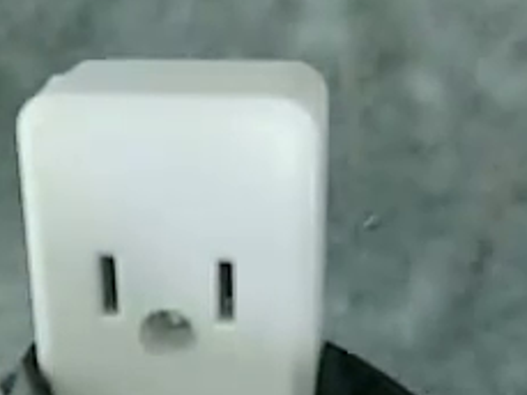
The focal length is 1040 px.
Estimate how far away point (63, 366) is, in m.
0.12
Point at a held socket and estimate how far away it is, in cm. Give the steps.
Position in the image: (176, 253)
Edges: (31, 293), (321, 293)
Apparent size = 321 - 31 = 290 px
Real size ≈ 3.2 cm
Distance from the camera = focal length · real size / apparent size = 1040 · 3.2 / 290 = 11.5 cm
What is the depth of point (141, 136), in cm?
10.7
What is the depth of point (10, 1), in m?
0.16
